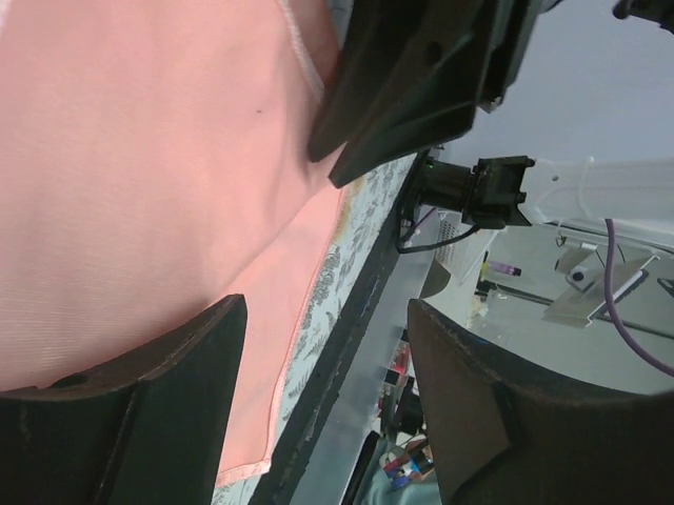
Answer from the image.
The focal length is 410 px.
Input: For this image, determine the depth of the spot at (301, 97). (in cm) Roughly is fine.
Output: 20 cm
Input: How far are the spot at (403, 105) and the spot at (535, 378) from each other, in cm? Roughly is fine.
Output: 14 cm
Input: Depth comparison between the spot at (403, 105) and the spot at (511, 426): which is farther?
Output: the spot at (403, 105)
Input: Estimate the camera's range to the spot at (418, 85). (in cm) Roughly is fine.
Output: 18 cm
Input: Need the farther of the spot at (561, 361) and the spot at (577, 82) from the camera.
Output: the spot at (561, 361)
Input: Give me the depth of the spot at (535, 378). (in cm) Roughly is fine.
Output: 8 cm
